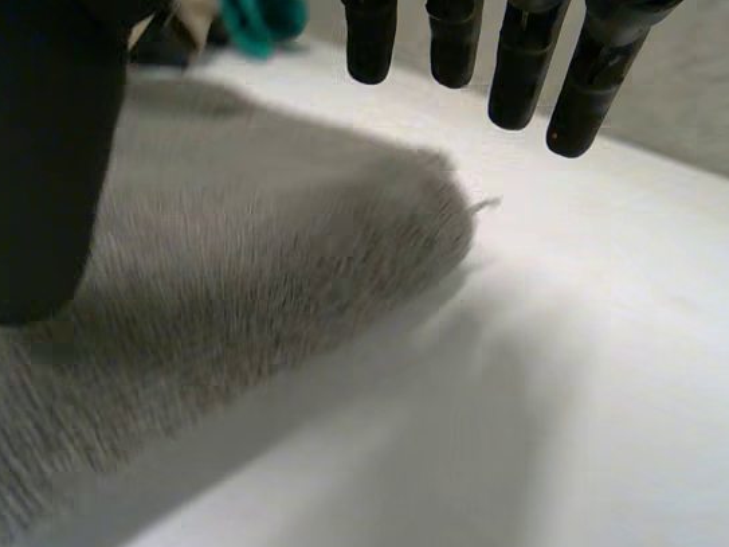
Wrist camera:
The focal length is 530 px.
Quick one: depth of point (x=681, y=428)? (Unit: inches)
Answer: 7.6 in or so.
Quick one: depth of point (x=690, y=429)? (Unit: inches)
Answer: 7.7 in or so.
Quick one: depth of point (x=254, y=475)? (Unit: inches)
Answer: 5.8 in or so.
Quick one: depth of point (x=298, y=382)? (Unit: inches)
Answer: 7.1 in or so.
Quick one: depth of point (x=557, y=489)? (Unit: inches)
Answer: 6.3 in or so.
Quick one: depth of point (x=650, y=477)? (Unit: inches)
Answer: 6.8 in or so.
